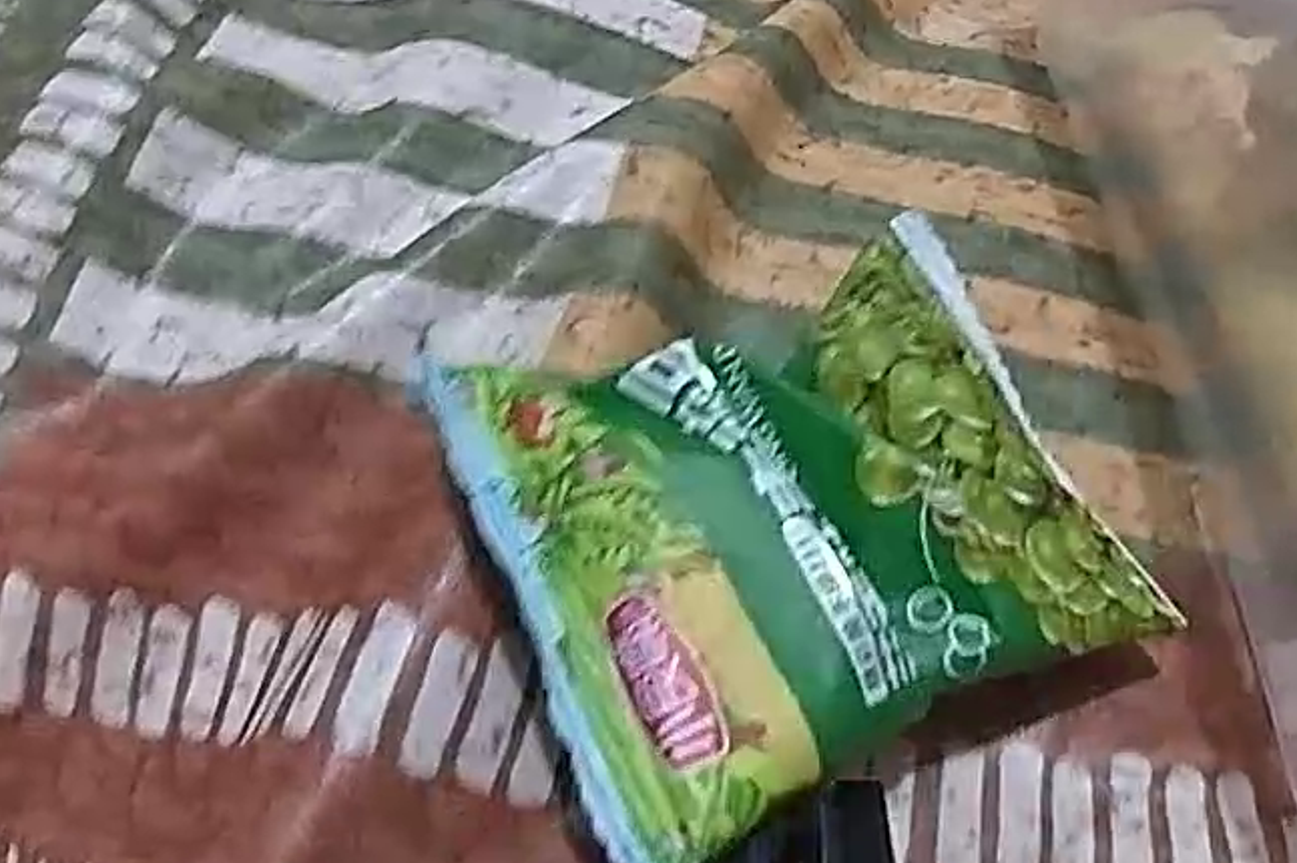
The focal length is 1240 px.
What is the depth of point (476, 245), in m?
0.15
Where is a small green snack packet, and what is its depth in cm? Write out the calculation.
Pixel: (749, 564)
Edge pixels: (528, 634), (1012, 388)
Size in the image = √((1012 − 528)² + (634 − 388)²) = 543 px
Real size ≈ 5.8 cm
Depth = focal length × real size ÷ size in the image = 1240 × 5.8 ÷ 543 = 13.2 cm
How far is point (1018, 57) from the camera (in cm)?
20.7
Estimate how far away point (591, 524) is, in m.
0.12
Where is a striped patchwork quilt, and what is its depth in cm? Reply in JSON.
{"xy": [13, 747], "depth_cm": 12.2}
